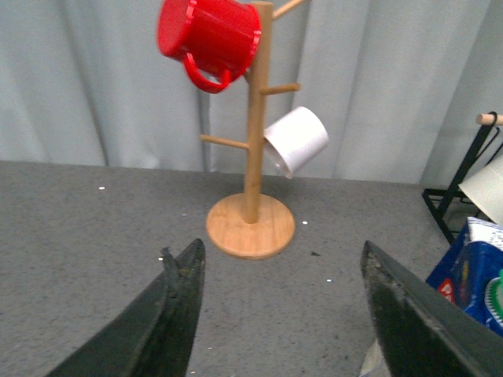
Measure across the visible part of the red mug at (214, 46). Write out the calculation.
True span ~ 8.7 cm
Edge pixels: (159, 46), (257, 46)
Apparent span = 257 - 159 = 98 px
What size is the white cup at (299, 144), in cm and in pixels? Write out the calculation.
True span ~ 6.4 cm
Edge pixels: (277, 121), (312, 158)
Apparent span = sqrt((312 - 277)**2 + (158 - 121)**2) = 51 px
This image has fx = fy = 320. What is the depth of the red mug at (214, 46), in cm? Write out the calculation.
Depth = focal length * true span / apparent span = 320 * 8.7 / 98 = 28.4 cm
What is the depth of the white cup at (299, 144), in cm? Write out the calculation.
Depth = focal length * true span / apparent span = 320 * 6.4 / 51 = 40.2 cm
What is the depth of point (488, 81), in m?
0.490
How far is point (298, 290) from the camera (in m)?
0.385
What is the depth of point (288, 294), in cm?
38.0
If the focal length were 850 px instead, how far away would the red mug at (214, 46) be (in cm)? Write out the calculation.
Depth = focal length * true span / apparent span = 850 * 8.7 / 98 = 75.5 cm
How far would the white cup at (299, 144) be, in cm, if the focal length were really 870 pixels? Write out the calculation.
Depth = focal length * true span / apparent span = 870 * 6.4 / 51 = 109.2 cm
